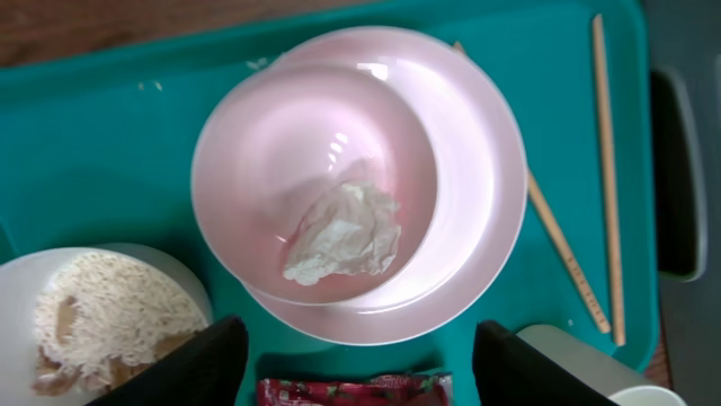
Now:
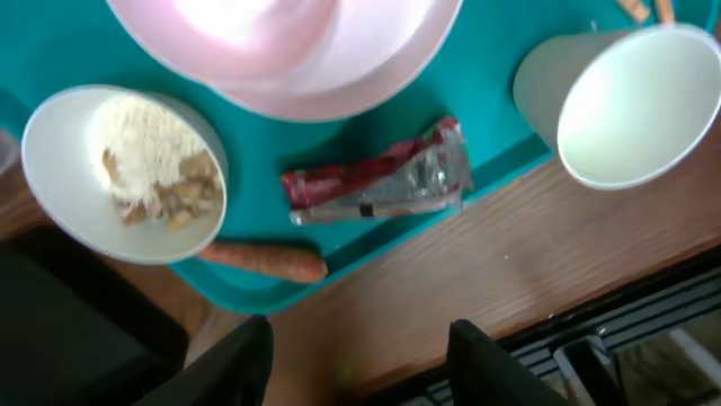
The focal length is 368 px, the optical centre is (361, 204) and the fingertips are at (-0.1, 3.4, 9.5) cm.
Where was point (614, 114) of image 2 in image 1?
out of view
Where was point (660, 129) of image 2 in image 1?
out of view
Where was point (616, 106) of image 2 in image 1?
out of view
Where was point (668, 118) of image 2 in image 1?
out of view
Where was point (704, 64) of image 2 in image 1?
out of view
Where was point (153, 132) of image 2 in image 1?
[146, 297]
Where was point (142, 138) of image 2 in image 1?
[129, 299]
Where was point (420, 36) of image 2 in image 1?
[435, 299]
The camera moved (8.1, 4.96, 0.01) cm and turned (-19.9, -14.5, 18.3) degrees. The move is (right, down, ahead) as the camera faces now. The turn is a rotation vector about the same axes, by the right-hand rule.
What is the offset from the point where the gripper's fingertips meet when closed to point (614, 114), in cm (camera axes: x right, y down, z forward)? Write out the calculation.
Match in image 1: out of view, so can't triangulate
Depth ≈ 19.7 cm
Right of the camera ≈ 13.7 cm
Down from the camera ≈ -4.9 cm
Offset = (right, down, depth) − fingertips = (13.7, -4.9, 19.7) − (-0.1, 3.4, 9.5) = (13.8, -8.3, 10.2) cm
Would the fingertips close on that exact spot? no
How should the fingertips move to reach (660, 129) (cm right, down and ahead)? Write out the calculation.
Match in image 1: out of view, so can't triangulate
Depth ≈ 18.2 cm
Right of the camera ≈ 15.0 cm
Down from the camera ≈ -3.8 cm
Offset = (right, down, depth) − fingertips = (15.0, -3.8, 18.2) − (-0.1, 3.4, 9.5) = (15.1, -7.2, 8.7) cm
Would the fingertips close on that exact spot? no
